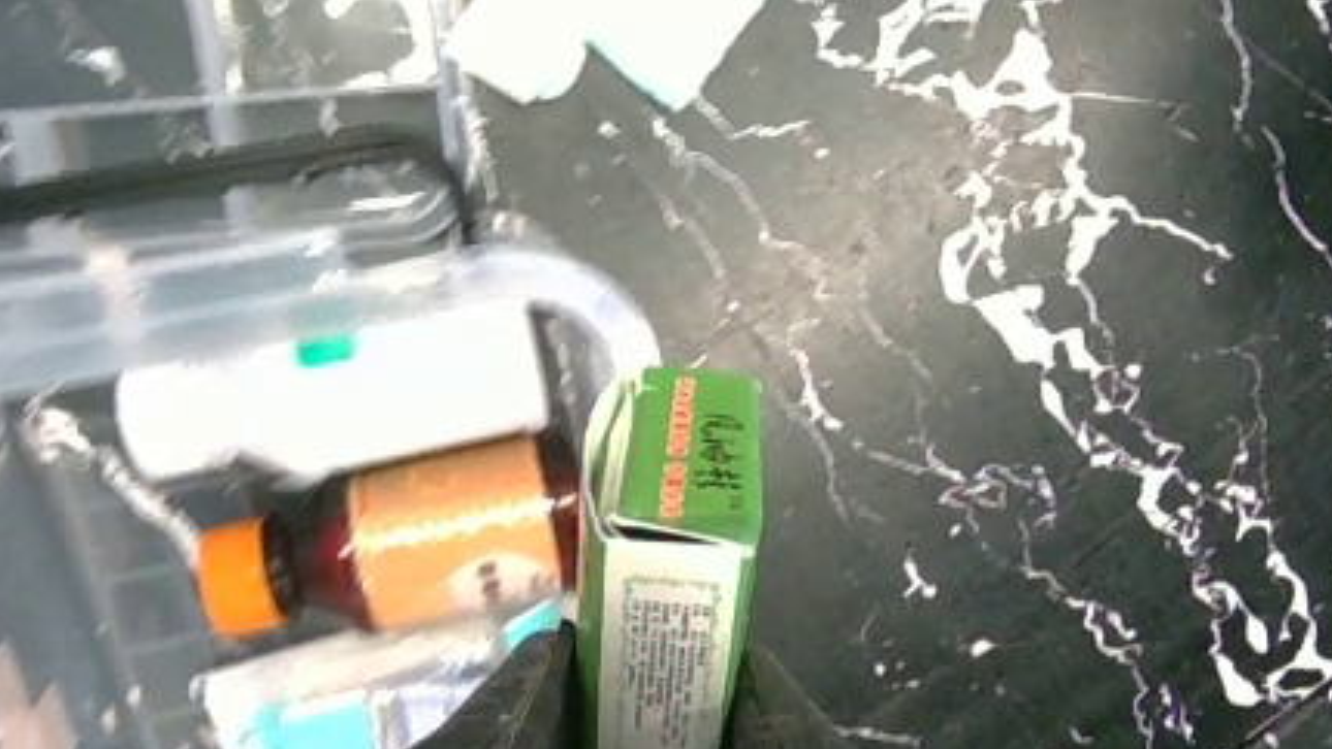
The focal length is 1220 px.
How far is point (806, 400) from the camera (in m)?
0.353
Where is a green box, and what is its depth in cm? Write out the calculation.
Pixel: (673, 431)
Edges: (579, 655), (740, 661)
Span in the image = √((740 − 579)² + (661 − 655)²) = 161 px
True span ≈ 1.6 cm
Depth = focal length × true span ÷ span in the image = 1220 × 1.6 ÷ 161 = 12.1 cm
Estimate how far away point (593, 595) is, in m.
0.118
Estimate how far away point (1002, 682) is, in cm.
39.7
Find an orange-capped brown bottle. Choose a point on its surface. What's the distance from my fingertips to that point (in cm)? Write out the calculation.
Where the fingertips would meet: at (646, 655), depth ≈ 14.9 cm
Orange-capped brown bottle: at (425, 540), depth ≈ 30.1 cm
Forward = object depth − fingertip depth = 30.1 − 14.9 = 15.2 cm
Right of the fingertips ≈ -5.6 cm
Down from the fingertips ≈ -0.9 cm
Distance = √(forward² + right² + down²) = √(15.2² + (-5.6)² + (-0.9)²) = 16.2 cm
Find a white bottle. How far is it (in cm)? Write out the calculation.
Pixel: (391, 391)
Edges: (124, 445), (541, 365)
Span in the image = √((541 − 124)² + (445 − 365)²) = 425 px
True span ≈ 10.1 cm
Depth = focal length × true span ÷ span in the image = 1220 × 10.1 ÷ 425 = 29.0 cm
